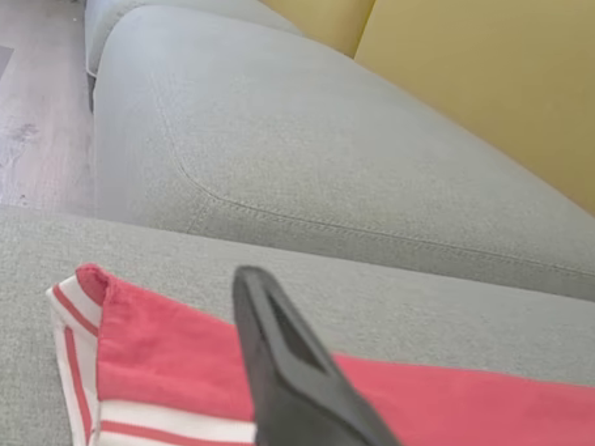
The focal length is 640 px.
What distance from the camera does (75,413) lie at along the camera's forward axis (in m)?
0.212

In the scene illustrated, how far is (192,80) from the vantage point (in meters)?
0.874

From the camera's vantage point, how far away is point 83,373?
22.2cm

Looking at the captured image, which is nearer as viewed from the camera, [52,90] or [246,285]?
[246,285]

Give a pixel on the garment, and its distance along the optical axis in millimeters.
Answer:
(508, 444), 247 millimeters

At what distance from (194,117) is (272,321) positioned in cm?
67.1

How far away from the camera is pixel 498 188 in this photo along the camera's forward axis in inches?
31.52

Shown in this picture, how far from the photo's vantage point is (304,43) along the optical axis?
1.469m

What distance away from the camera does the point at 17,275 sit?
0.285 meters

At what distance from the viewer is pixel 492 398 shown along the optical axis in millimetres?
269

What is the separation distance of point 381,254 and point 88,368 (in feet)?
1.445

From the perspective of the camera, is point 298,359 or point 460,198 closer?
point 298,359

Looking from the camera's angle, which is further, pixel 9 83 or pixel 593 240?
pixel 9 83

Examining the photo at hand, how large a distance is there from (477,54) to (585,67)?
256mm

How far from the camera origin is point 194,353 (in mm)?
225

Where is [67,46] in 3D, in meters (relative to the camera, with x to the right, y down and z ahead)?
(-0.868, -0.692, 2.356)

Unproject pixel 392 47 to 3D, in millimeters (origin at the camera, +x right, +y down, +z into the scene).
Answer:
(199, -389, 1545)

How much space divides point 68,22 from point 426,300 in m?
2.754
